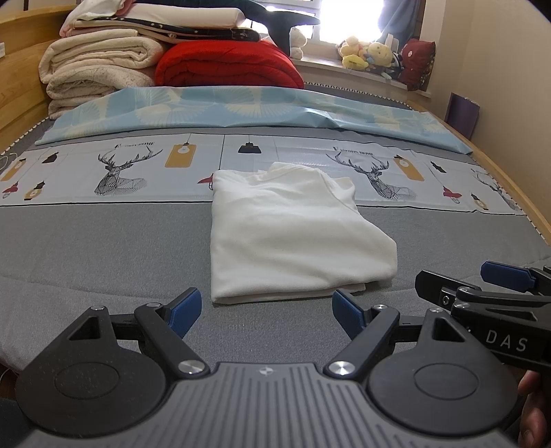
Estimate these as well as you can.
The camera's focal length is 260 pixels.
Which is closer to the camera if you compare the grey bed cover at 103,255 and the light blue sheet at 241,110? grey bed cover
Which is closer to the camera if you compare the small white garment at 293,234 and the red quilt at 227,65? small white garment
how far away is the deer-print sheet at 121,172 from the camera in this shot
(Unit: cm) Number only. 51.1
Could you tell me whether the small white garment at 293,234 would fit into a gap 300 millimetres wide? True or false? True.
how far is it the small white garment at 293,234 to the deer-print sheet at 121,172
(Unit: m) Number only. 0.428
